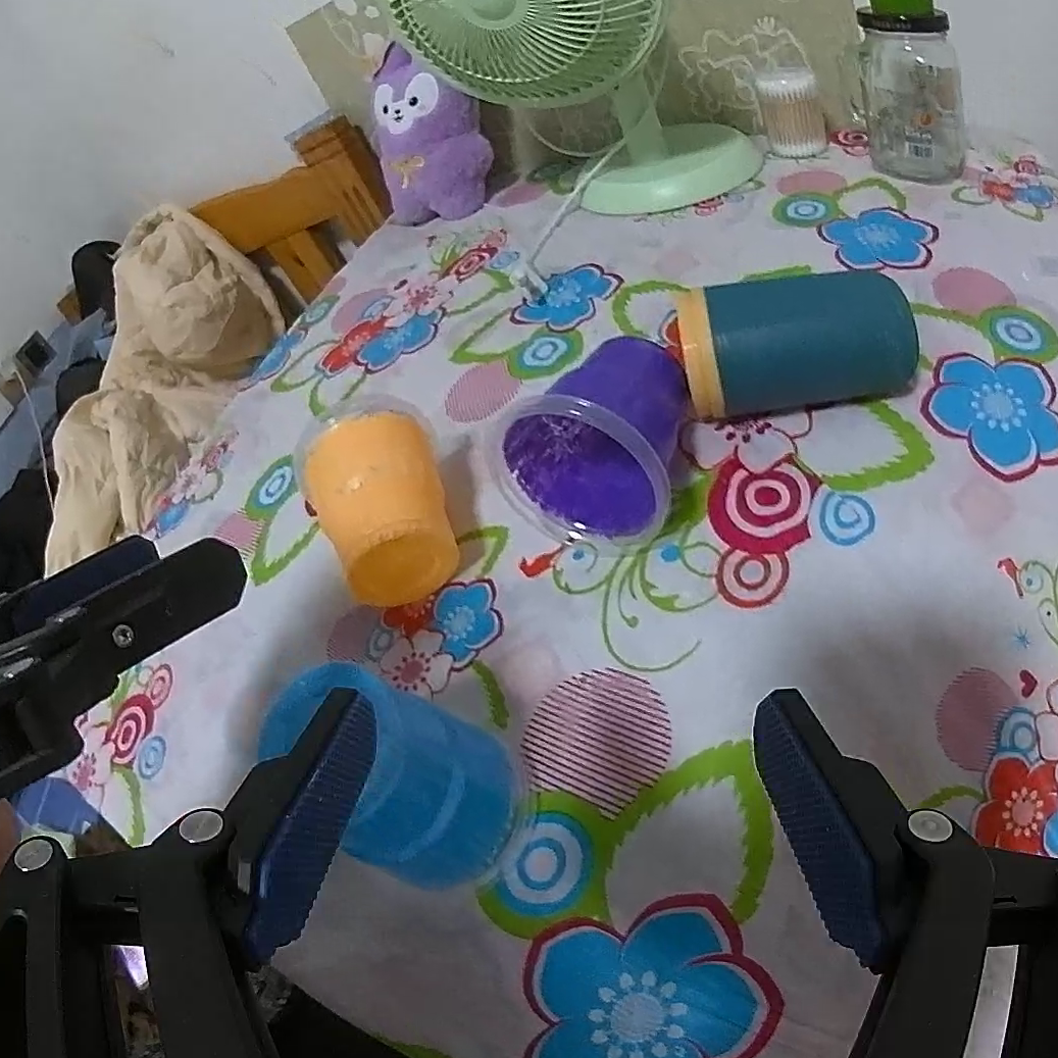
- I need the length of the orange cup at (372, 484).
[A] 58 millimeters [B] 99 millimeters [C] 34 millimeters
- B
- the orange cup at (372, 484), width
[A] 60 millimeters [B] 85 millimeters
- A
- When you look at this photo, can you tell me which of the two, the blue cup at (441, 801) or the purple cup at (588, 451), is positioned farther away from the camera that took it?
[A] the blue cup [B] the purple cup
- B
